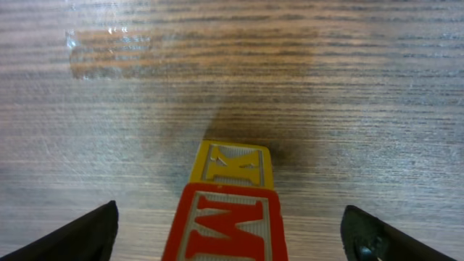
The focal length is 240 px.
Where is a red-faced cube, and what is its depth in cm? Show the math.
Pixel: (228, 228)
Opposite edges: (173, 222), (282, 222)
Apparent size = 282 - 173 = 109 px
Real size: about 3.0 cm
Distance = focal length * real size / apparent size = 240 * 3.0 / 109 = 6.6 cm
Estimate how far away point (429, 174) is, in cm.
10.4
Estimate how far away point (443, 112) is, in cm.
8.9
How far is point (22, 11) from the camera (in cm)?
8.3
